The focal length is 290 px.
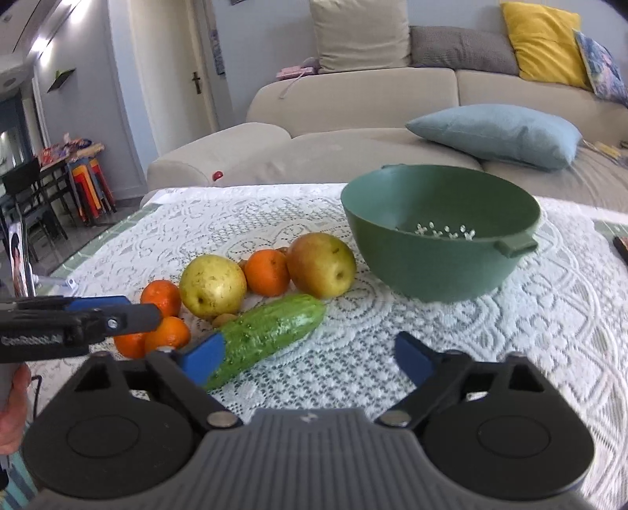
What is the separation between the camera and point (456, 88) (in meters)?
0.94

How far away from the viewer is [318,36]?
1081 mm

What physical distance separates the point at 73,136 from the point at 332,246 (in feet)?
11.08

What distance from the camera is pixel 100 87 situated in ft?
5.58

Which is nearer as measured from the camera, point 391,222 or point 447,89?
point 391,222

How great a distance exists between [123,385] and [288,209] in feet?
1.45

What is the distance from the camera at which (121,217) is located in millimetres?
2145

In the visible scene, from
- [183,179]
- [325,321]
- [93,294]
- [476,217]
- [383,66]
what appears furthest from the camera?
[383,66]

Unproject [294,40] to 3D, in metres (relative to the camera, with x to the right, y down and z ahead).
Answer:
(-0.080, -1.156, 1.200)

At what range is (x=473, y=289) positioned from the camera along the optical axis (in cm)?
21.4

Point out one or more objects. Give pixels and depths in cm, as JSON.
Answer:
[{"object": "sofa", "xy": [353, 106], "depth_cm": 111.8}]

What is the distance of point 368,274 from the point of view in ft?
1.02

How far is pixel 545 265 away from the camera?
259 millimetres

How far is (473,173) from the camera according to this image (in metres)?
0.30

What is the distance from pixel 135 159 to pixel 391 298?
250.5 cm

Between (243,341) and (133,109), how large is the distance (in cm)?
250.1

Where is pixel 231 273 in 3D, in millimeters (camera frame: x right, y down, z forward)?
(-70, 8, 259)

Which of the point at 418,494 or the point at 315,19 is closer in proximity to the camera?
the point at 418,494
